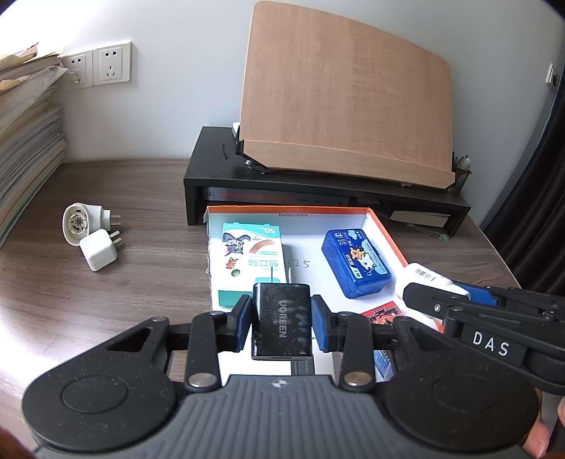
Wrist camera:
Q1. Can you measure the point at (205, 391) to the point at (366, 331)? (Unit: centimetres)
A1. 5.9 cm.

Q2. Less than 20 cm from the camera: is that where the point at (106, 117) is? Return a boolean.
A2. False

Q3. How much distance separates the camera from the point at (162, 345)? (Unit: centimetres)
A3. 7.8 cm.

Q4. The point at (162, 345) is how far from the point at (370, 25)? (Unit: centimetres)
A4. 50.4 cm.

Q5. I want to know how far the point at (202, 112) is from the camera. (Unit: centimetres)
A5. 44.2 cm.

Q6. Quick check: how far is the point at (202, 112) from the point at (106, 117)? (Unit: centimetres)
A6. 20.9 cm.

